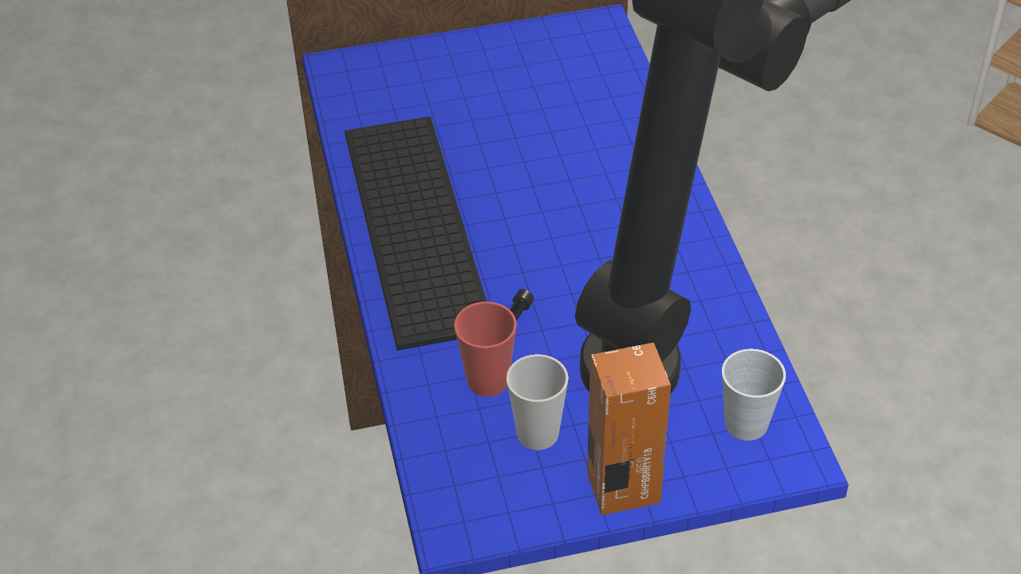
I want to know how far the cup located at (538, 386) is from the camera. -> I'd say 1.91 metres.
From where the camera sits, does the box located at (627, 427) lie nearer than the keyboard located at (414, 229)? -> Yes.
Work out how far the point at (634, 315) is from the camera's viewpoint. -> About 1.86 metres from the camera.
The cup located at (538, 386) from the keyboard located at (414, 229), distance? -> 0.36 metres
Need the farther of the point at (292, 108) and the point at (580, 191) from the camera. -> The point at (292, 108), I'd say.
